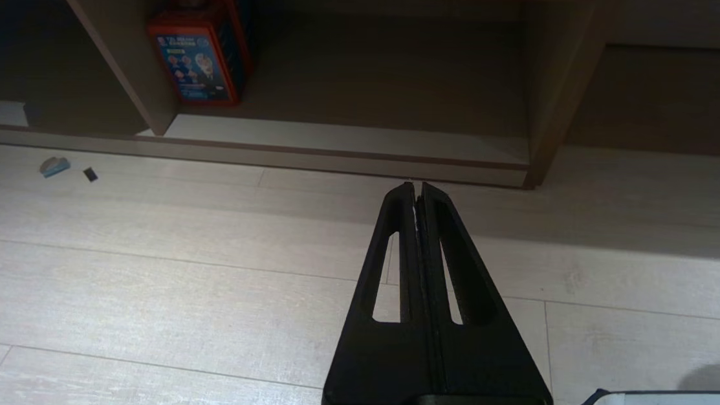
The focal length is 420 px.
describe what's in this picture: A black two-finger gripper points across a pale plank floor toward an open wooden cabinet with a red package inside, and a couple of small bits lie on the floor at left.
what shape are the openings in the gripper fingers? long, narrow and tapered
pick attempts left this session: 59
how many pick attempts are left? 59 attempts
Using depth, how far is the surface at [569, 38] from the spot located at [345, 138]? 451 millimeters
How far back from the lens is the surface at [58, 182]? 976 millimeters
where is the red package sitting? inside the wooden cabinet
The surface at [416, 30] vs the spot located at [345, 138], which is nearer the lens? the spot located at [345, 138]
